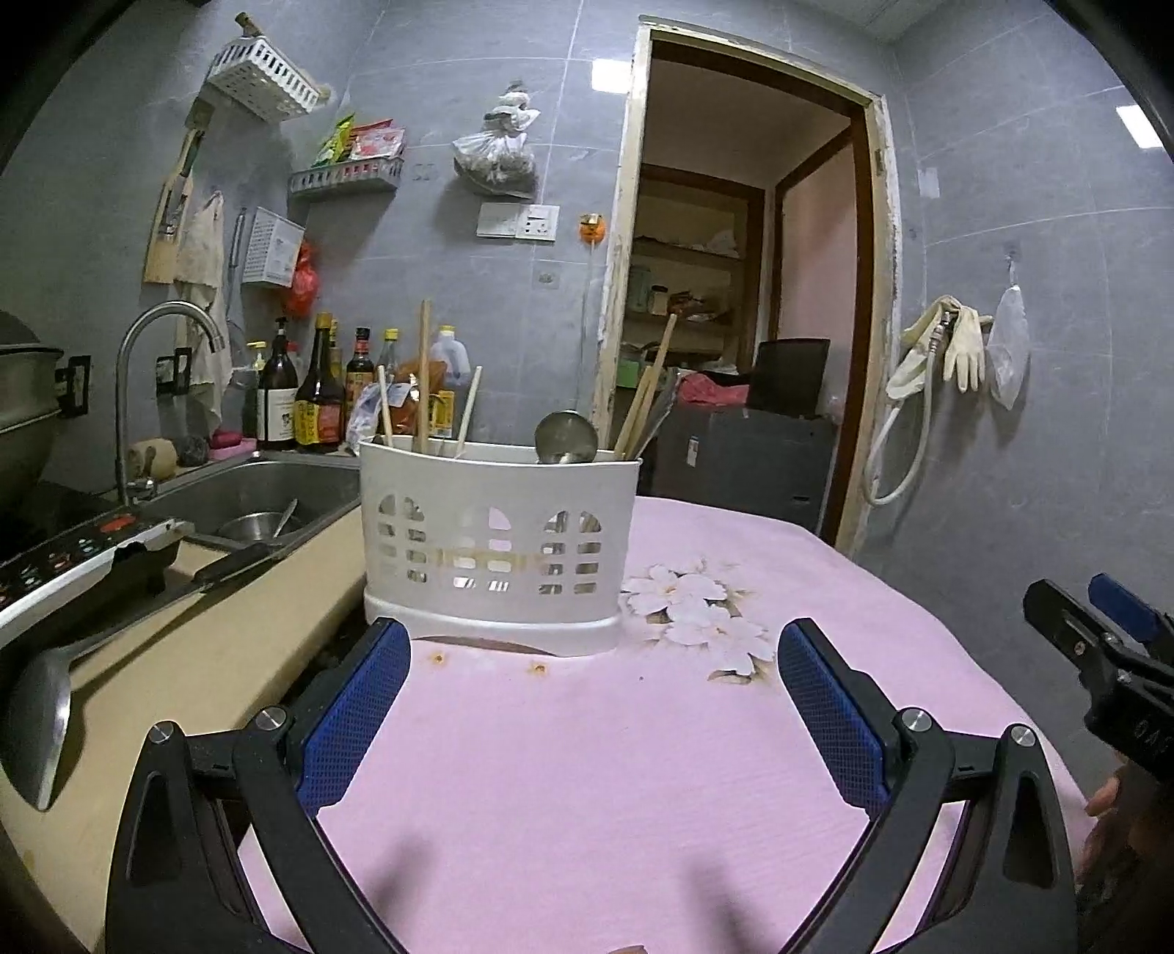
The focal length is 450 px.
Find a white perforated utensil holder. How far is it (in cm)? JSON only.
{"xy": [500, 547], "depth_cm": 26.5}
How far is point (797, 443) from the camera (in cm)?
139.8
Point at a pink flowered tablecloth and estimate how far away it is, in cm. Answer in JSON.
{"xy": [624, 771], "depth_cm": 18.8}
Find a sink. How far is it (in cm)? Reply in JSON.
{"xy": [250, 492], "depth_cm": 64.6}
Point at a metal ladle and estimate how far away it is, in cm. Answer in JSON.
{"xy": [566, 439], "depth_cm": 30.0}
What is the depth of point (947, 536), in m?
0.820
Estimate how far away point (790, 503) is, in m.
1.443
